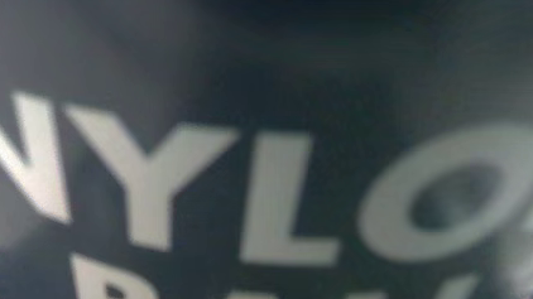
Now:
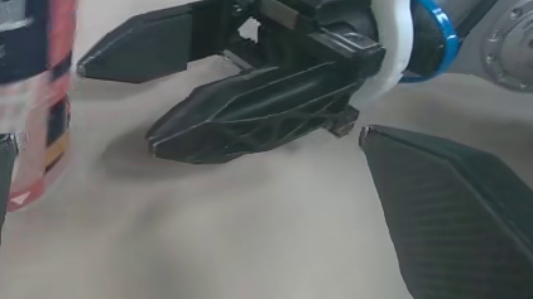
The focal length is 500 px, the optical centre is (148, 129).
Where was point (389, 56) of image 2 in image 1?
out of view
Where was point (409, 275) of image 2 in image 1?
on the gripper
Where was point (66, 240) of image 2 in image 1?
out of view
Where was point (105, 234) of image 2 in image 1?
out of view
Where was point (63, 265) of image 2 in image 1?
out of view
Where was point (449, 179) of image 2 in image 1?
on the gripper
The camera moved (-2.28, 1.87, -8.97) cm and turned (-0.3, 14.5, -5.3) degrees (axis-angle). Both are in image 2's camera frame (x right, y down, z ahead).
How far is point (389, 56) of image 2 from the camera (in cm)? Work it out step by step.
In image 1: out of view, so can't triangulate
Depth by eye ≈ 19.4 cm
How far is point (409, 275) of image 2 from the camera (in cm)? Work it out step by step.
In image 1: it moves with the camera, so can't triangulate
Depth by eye ≈ 8.6 cm
